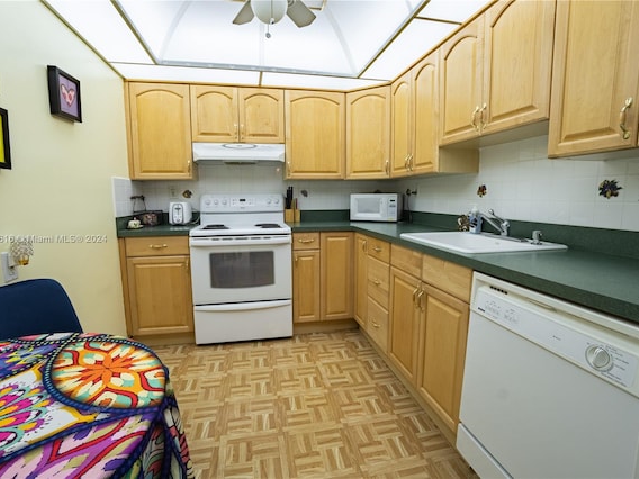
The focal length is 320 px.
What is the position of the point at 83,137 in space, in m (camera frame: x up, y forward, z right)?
(0.62, 1.95, -1.44)

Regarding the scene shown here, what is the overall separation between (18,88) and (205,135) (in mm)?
1329

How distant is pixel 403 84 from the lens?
2421mm

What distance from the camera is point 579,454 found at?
33.9 inches

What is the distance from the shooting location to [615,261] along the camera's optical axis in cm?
123

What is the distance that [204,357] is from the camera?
7.92 feet

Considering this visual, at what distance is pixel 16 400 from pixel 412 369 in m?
1.66

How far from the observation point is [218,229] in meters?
2.52

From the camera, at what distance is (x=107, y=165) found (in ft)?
7.44

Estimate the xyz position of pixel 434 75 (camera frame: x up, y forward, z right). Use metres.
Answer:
(1.04, 2.01, 0.74)

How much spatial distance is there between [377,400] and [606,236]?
4.65ft

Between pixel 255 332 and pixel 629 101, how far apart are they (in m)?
2.53

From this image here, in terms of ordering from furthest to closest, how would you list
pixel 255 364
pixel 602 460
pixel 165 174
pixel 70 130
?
pixel 165 174, pixel 255 364, pixel 70 130, pixel 602 460

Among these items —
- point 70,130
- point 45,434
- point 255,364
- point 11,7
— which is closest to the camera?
point 45,434

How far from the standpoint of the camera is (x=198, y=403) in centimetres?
185

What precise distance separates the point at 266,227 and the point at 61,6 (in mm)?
1756

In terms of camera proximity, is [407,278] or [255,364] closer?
[407,278]

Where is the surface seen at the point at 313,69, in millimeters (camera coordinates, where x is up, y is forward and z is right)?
(1449, 2692, -52)

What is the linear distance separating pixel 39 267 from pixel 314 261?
1747mm

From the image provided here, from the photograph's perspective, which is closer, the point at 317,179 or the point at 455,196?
the point at 455,196

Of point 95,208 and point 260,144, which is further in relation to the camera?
point 260,144

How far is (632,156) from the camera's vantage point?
127cm

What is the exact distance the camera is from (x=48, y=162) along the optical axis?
5.31 ft
